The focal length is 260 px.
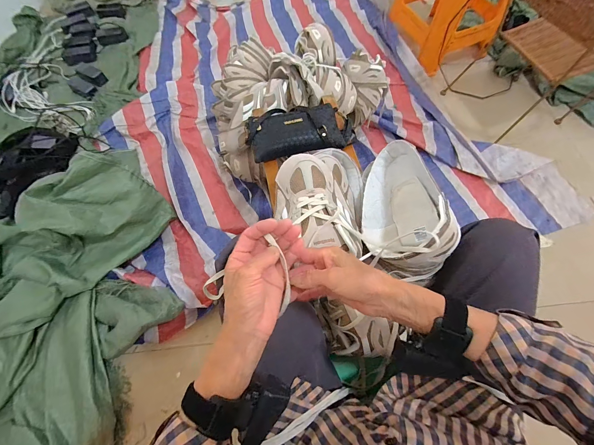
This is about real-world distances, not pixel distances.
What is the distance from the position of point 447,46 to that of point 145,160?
4.228ft

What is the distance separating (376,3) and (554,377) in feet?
5.509

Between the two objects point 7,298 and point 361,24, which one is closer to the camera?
point 7,298

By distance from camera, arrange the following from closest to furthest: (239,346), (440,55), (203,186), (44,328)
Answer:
(239,346), (44,328), (203,186), (440,55)

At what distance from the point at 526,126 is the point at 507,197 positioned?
1.068 ft

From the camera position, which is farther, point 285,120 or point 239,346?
point 285,120

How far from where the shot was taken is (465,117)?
42.03 inches

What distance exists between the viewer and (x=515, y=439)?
342mm

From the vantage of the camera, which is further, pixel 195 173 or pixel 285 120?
pixel 195 173

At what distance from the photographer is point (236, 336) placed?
258 mm

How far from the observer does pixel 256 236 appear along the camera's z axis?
313mm

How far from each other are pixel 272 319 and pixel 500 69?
1.452 meters

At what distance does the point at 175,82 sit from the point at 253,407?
1.232m

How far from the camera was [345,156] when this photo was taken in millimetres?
546

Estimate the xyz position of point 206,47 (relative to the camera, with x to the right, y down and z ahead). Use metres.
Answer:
(-0.420, -0.815, 1.214)

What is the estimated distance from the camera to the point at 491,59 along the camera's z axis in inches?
46.68

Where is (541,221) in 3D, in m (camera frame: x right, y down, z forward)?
(0.857, -0.004, 0.916)

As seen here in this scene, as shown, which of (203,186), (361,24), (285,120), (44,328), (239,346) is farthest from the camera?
(361,24)

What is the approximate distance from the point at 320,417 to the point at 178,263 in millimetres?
597

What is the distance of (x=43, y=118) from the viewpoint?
3.312 feet

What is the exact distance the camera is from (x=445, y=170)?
979 millimetres

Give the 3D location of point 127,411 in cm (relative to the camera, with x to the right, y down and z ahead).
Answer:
(-44.1, 49.2, 68.1)

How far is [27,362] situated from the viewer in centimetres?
68.2
